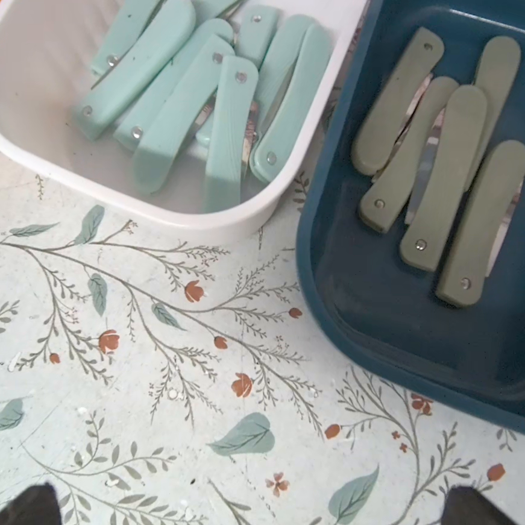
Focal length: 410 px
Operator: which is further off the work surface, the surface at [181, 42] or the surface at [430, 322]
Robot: surface at [181, 42]
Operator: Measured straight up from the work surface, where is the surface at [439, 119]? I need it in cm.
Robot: 1.9
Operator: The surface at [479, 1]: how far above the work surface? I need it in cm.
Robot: 1.7
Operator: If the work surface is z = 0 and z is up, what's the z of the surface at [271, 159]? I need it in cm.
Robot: 1.8
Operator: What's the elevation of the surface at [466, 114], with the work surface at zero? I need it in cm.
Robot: 2.7
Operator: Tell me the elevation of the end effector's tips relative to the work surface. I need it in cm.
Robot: 12.4
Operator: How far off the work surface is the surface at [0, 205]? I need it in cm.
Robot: 0.0
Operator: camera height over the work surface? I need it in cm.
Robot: 22.9
